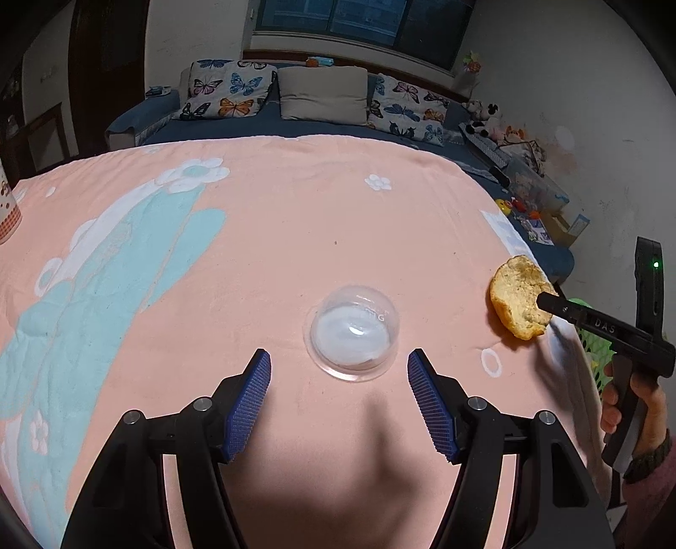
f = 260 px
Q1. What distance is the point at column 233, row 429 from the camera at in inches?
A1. 2.7 inches

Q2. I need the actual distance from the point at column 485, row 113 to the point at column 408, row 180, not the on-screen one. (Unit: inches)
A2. 80.4 inches

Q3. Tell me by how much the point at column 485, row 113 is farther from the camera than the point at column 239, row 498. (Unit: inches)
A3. 55.6 inches

